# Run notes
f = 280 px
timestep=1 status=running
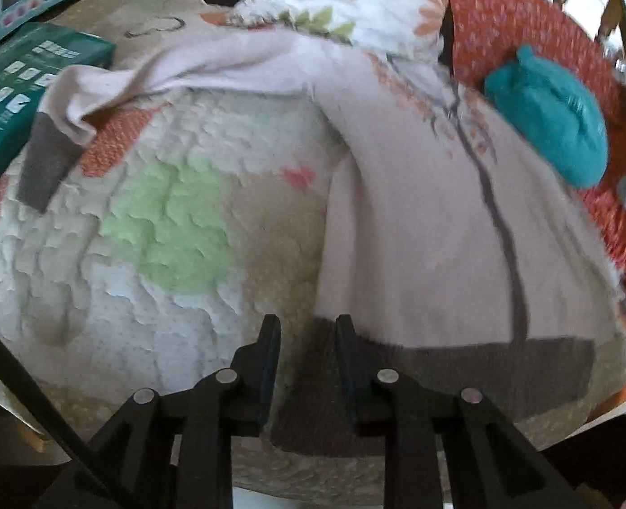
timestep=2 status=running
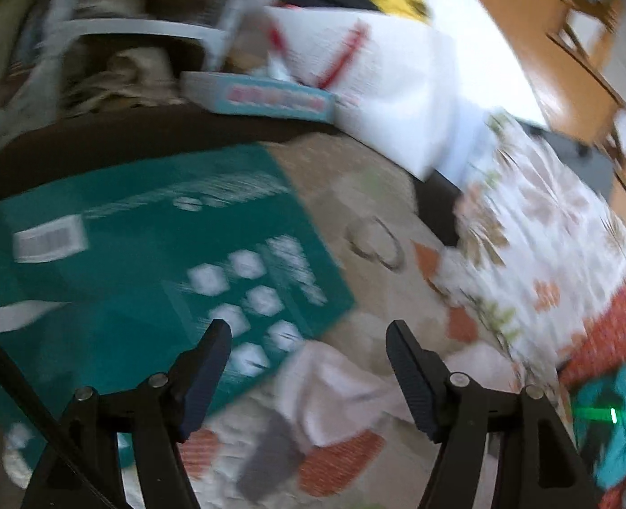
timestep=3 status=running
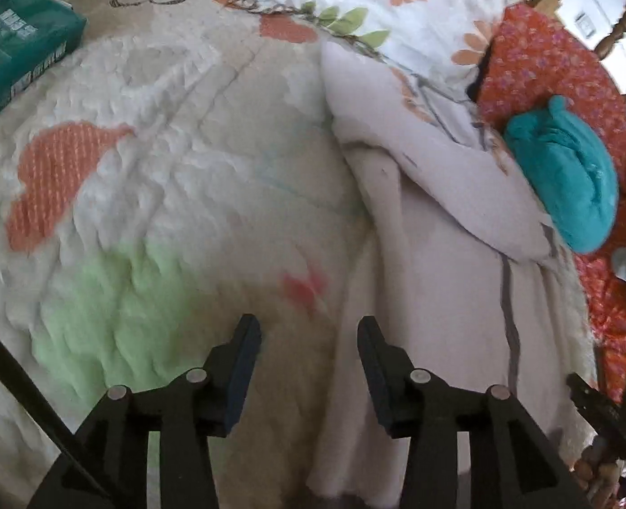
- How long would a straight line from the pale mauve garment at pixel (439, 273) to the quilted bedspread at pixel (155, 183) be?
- 7.5 inches
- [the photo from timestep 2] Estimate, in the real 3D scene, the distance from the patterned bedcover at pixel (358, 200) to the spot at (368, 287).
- 7.4 inches
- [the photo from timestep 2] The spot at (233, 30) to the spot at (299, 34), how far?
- 8.9 inches
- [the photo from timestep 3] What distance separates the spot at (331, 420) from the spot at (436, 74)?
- 19.1 inches
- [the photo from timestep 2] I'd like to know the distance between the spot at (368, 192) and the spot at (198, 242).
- 15.6 inches
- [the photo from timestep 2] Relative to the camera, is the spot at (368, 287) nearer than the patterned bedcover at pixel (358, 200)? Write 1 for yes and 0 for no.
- 1
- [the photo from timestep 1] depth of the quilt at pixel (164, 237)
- 5.5 inches
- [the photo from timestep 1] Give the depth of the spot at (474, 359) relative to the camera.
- 6.0 inches
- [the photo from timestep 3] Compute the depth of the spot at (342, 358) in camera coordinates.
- 5.1 inches
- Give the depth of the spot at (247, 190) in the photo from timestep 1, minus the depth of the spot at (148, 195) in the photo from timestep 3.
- 2.0 inches
